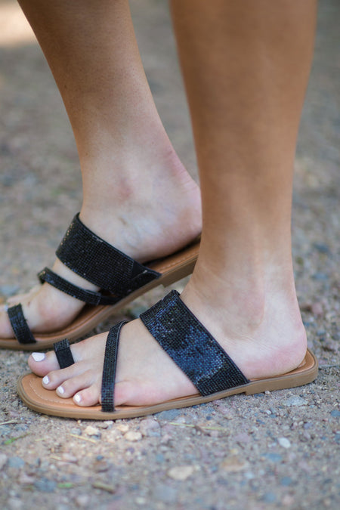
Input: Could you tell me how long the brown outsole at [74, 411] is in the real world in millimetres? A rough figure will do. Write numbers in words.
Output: two hundred forty-eight millimetres
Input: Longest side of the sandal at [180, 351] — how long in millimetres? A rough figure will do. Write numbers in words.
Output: two hundred fifty-one millimetres
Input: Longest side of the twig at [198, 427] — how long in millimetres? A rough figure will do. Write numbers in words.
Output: forty-seven millimetres
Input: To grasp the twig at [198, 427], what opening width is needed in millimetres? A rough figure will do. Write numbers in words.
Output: three millimetres
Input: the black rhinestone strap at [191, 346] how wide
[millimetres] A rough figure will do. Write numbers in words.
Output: thirty-eight millimetres
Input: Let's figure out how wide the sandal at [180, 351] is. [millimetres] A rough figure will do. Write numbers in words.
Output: eighty-nine millimetres
